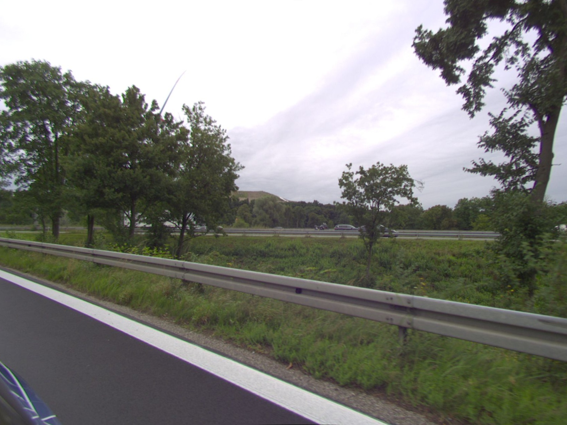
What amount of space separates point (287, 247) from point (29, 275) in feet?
93.3

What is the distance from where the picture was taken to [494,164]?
8.99 metres

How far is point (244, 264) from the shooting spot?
36700 mm

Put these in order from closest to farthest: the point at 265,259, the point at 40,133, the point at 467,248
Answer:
the point at 40,133 → the point at 467,248 → the point at 265,259

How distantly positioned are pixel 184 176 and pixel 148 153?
20.0 feet

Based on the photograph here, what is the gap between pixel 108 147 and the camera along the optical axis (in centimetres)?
1650

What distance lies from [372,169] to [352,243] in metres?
8.84

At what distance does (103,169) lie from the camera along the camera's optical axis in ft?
50.3

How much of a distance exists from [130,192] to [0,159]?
1496cm

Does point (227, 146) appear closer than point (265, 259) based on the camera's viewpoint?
Yes

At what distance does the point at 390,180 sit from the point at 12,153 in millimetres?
27386

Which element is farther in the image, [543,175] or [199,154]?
[199,154]

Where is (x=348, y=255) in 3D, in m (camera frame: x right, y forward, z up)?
(6.38, 34.12, -4.06)

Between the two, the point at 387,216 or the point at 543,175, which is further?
the point at 387,216

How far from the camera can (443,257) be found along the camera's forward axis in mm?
31532

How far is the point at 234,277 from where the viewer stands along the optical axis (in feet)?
110

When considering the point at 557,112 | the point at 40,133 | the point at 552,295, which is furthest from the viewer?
the point at 40,133

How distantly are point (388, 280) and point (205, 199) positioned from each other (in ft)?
56.1

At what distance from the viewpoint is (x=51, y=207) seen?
24741 mm

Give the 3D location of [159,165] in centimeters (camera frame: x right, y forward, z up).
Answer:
(-593, 1725, 217)

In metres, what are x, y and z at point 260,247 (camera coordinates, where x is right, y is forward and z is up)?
(-2.48, 39.74, -3.76)

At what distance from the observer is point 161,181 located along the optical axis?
17.1m

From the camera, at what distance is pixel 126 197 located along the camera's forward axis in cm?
1637
